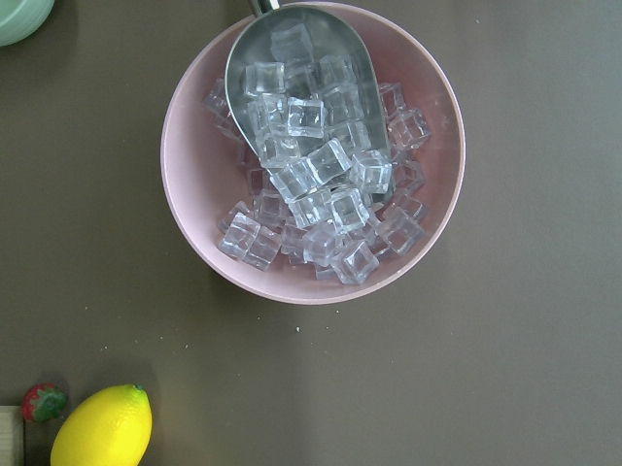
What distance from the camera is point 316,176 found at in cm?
30.3

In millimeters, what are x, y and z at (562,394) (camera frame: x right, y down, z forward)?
(208, 136, 372)

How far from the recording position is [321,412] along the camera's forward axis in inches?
15.18

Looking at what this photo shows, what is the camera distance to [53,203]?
40.9 centimetres

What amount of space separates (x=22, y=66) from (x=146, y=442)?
35.5 cm

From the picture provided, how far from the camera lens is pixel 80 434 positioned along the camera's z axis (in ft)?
1.115

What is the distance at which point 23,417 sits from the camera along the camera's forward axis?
404 mm

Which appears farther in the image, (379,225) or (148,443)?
(148,443)

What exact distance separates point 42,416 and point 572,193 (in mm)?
484

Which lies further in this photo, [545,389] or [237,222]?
[545,389]

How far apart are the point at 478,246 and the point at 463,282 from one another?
0.033 meters

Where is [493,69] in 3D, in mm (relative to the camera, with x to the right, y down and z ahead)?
(155, -139, 385)

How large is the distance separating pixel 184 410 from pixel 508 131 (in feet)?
1.213

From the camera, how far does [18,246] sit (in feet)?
1.343

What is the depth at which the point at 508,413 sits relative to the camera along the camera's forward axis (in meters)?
0.375

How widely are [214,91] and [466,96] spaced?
8.35 inches

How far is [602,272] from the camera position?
0.374 metres

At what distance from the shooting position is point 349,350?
38.6cm

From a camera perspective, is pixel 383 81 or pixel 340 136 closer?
pixel 340 136

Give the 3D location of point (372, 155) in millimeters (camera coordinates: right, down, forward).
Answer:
(40, -51, 300)

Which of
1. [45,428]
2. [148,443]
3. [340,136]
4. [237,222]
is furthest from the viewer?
[45,428]

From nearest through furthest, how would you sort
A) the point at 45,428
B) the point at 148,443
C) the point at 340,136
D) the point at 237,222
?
the point at 340,136 < the point at 237,222 < the point at 148,443 < the point at 45,428

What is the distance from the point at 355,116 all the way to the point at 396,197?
0.065m
